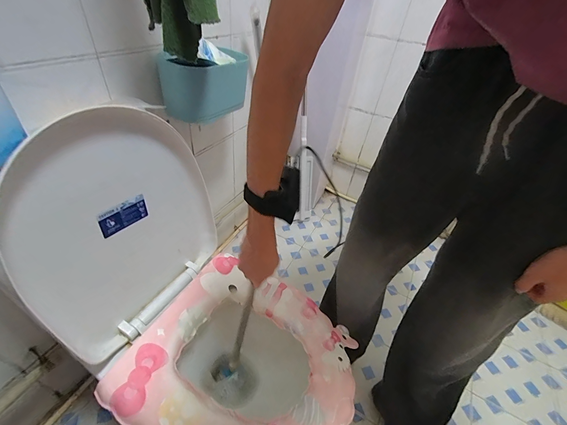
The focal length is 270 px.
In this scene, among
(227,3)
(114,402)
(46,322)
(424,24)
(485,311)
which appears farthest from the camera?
(424,24)

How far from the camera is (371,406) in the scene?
0.814m

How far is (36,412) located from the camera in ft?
2.262

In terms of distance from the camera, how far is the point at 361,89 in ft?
4.073

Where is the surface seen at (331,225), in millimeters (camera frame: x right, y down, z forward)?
(258, 74, 1437)

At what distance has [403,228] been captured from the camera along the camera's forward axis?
0.563 meters

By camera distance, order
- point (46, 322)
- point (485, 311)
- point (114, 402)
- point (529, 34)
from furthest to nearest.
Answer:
point (485, 311) → point (114, 402) → point (46, 322) → point (529, 34)

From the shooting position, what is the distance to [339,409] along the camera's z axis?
18.33 inches

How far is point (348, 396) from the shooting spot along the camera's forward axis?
1.605 feet

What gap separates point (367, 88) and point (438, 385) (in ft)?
3.807

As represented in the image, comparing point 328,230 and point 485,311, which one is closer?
point 485,311

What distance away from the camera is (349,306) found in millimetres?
712

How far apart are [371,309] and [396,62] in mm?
1041

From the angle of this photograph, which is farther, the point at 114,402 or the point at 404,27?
the point at 404,27

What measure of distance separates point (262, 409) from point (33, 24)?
0.863m

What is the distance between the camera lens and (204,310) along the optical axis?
59.3 centimetres

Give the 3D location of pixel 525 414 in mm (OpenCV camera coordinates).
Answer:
(775, 648, 855)

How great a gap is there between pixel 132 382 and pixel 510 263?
66.1 cm

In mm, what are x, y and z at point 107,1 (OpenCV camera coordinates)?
(-407, -486, 613)

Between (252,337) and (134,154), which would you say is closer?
(134,154)

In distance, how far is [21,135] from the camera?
0.339 metres

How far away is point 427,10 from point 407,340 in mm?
1205

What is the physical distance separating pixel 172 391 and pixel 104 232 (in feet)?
0.976
